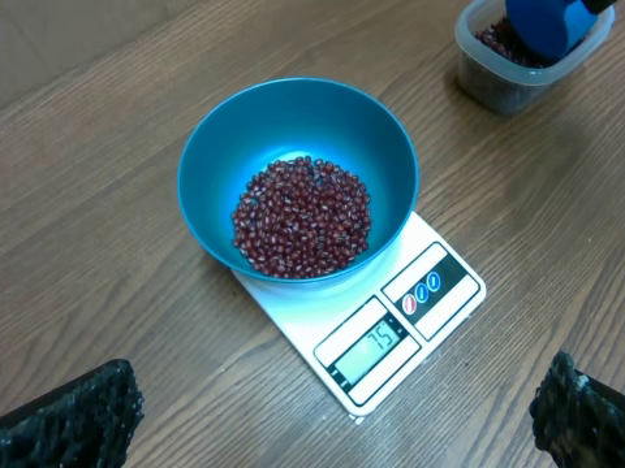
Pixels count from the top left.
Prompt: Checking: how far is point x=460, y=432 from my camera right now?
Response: 30.9 centimeters.

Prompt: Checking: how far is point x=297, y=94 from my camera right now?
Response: 34.2 centimeters.

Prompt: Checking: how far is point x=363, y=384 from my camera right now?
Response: 31.4 centimeters.

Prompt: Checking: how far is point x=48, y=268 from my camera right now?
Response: 38.7 centimeters.

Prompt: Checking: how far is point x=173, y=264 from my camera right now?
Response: 38.2 centimeters.

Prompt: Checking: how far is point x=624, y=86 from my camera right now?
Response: 44.9 centimeters.

